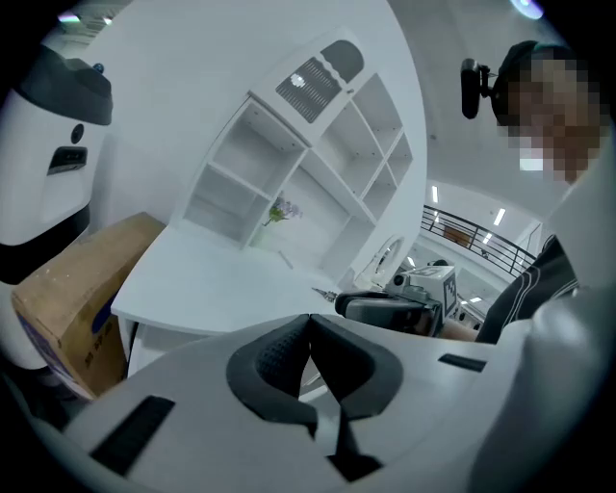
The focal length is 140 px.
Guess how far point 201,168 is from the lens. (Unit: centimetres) 37.1 centimetres from the camera.
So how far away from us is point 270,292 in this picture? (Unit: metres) I'd say 0.467 metres.
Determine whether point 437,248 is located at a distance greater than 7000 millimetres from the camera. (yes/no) No
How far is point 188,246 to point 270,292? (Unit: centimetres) Around 30.9 centimetres, point to point.
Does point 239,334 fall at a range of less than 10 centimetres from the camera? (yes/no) Yes
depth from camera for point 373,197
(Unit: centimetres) Somewhere near 105.2 centimetres.
